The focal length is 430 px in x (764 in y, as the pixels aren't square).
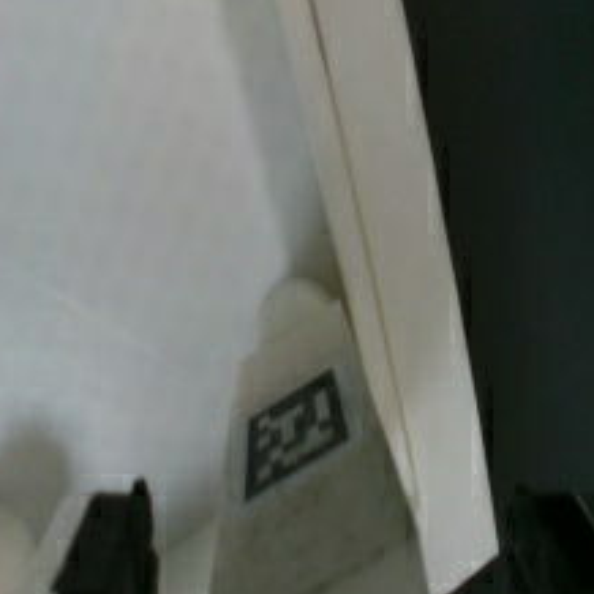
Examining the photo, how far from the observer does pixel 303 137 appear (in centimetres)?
13.8

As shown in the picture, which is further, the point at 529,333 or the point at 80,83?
the point at 529,333

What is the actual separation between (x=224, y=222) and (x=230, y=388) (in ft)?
0.10

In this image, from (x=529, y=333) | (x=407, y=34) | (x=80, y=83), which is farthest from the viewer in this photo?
(x=529, y=333)

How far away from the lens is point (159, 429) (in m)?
0.15

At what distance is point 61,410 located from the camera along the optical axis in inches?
5.72

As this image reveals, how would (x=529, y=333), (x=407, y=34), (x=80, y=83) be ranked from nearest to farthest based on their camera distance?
(x=407, y=34) < (x=80, y=83) < (x=529, y=333)

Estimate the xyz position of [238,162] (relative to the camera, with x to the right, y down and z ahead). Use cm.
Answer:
(-1.9, -2.4, 13.8)

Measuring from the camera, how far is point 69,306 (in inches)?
5.55

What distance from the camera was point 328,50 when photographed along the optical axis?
0.360ft

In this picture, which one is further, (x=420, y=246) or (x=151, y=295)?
(x=151, y=295)

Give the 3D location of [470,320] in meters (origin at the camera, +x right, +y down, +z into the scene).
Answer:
(0.061, 0.005, 0.152)

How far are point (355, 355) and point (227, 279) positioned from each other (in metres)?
0.06

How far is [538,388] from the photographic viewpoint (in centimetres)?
15.8

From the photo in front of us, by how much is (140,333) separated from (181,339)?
1.3cm

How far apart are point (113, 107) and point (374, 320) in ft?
0.29

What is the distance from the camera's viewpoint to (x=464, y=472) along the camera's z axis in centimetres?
12.8

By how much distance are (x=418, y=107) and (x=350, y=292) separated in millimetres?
33

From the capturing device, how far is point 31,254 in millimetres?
138

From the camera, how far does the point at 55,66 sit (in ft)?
0.43

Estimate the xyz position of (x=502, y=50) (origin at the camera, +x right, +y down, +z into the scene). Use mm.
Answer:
(67, -45, 140)

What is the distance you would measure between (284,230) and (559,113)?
0.10 meters

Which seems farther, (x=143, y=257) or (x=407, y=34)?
(x=143, y=257)
